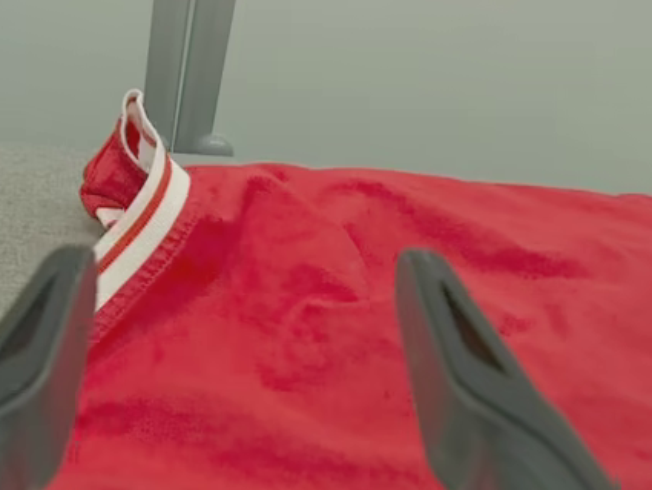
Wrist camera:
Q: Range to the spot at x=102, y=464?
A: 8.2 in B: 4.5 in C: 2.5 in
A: A
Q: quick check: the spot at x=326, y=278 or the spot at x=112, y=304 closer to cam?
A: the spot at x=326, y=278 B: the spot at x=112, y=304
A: B
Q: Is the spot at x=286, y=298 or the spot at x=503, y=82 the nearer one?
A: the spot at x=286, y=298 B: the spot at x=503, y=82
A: A
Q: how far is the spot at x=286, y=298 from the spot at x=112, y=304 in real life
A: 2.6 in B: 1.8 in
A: A
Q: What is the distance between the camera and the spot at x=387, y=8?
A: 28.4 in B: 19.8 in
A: A
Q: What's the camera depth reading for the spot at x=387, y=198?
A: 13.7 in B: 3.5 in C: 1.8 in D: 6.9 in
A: A
